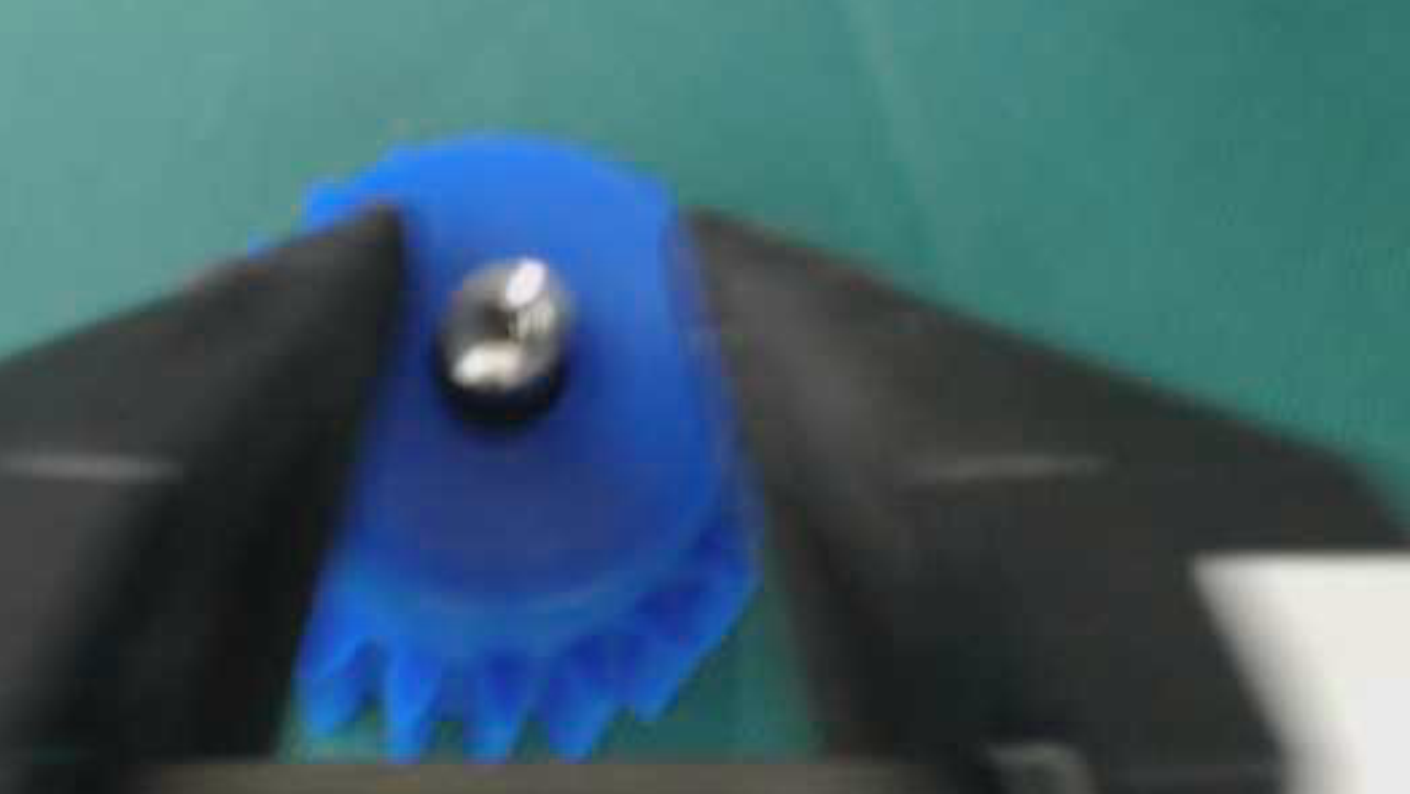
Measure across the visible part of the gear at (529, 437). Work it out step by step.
True size ≈ 5.7 cm
Edges: (521, 734), (538, 145)
Size in the image = sqrt((538 - 521)^2 + (734 - 145)^2) = 589 px
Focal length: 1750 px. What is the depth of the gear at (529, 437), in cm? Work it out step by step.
Depth = focal length * true size / size in the image = 1750 * 5.7 / 589 = 16.9 cm
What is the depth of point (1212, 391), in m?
0.220
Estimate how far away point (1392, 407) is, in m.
0.221
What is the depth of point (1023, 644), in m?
0.075
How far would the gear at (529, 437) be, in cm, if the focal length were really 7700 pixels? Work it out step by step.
Depth = focal length * true size / size in the image = 7700 * 5.7 / 589 = 74.5 cm
